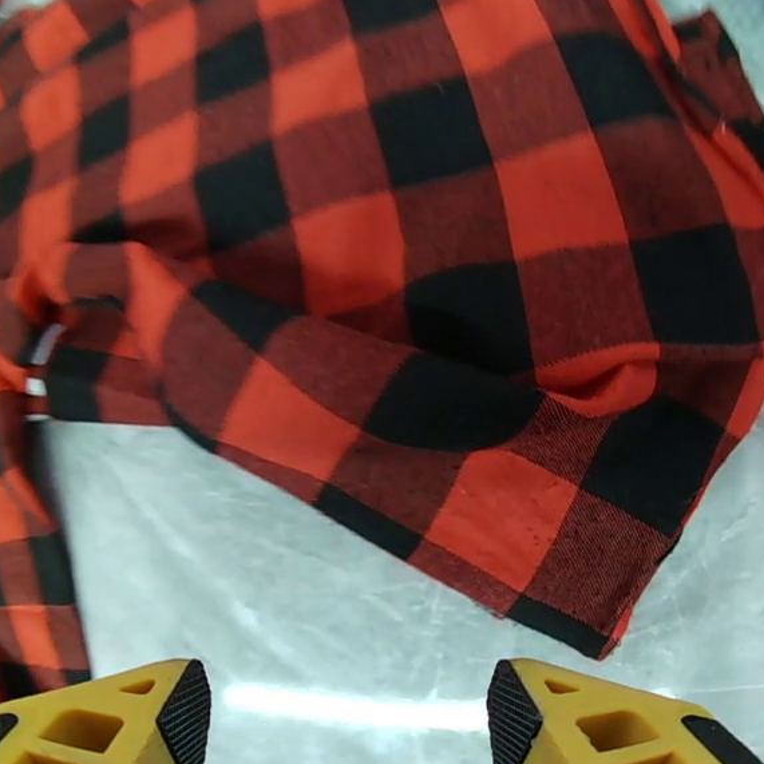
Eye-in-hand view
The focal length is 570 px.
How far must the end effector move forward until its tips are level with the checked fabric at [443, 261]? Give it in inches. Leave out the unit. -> 5.0
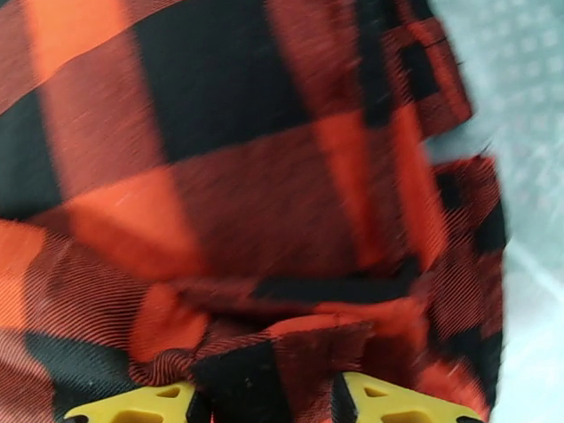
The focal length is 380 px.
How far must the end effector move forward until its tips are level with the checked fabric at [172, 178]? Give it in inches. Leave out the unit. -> 1.0
